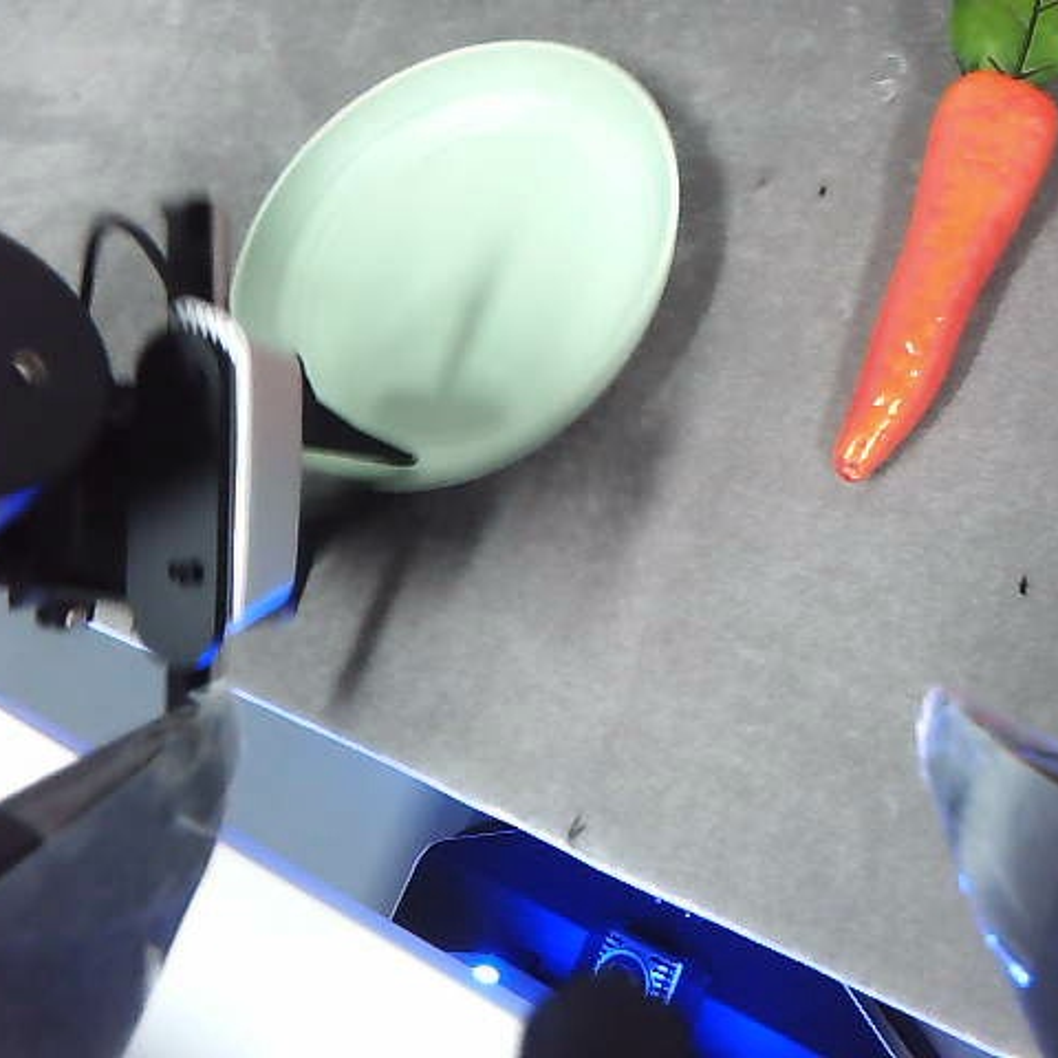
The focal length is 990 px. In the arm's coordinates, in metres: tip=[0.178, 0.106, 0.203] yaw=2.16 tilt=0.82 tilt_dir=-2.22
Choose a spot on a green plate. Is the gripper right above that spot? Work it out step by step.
Green plate: pixel (483, 221)
Where the gripper would land: (789, 844)
Offset right in the picture ≈ -0.111 m
Offset up in the picture ≈ 0.257 m
Picture right, in the arm's axes = (cos(yaw), sin(yaw)) = (cos(2.16), sin(2.16)) = (-0.556, 0.831)
Picture up, in the arm's axes = (-sin(yaw), cos(yaw)) = (-0.831, -0.556)
Move = offset right * picture right + offset up * picture up = -0.111 * (-0.556, 0.831) + 0.257 * (-0.831, -0.556) = (-0.152, -0.235) m
New position = tip + move = (0.178, 0.106) + (-0.152, -0.235) = (0.026, -0.129) m
Length of the move = sqrt((-0.152)^2 + (-0.235)^2) = 0.280 m
Lined up (within 0.02 m)? 0.280 >= 0.02, so no
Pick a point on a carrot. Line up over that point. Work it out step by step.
Carrot: pixel (946, 265)
Where the gripper would land: (789, 844)
Offset right in the picture ≈ 0.066 m
Offset up in the picture ≈ 0.171 m
Picture right, in the arm's axes = (cos(yaw), sin(yaw)) = (cos(2.16), sin(2.16)) = (-0.556, 0.831)
Picture up, in the arm's axes = (-sin(yaw), cos(yaw)) = (-0.831, -0.556)
Move = offset right * picture right + offset up * picture up = 0.066 * (-0.556, 0.831) + 0.171 * (-0.831, -0.556) = (-0.179, -0.040) m
New position = tip + move = (0.178, 0.106) + (-0.179, -0.040) = (-0.001, 0.066) m
Length of the move = sqrt((-0.179)^2 + (-0.040)^2) = 0.183 m
Lined up already (within 0.02 m)? 0.183 >= 0.02, so no
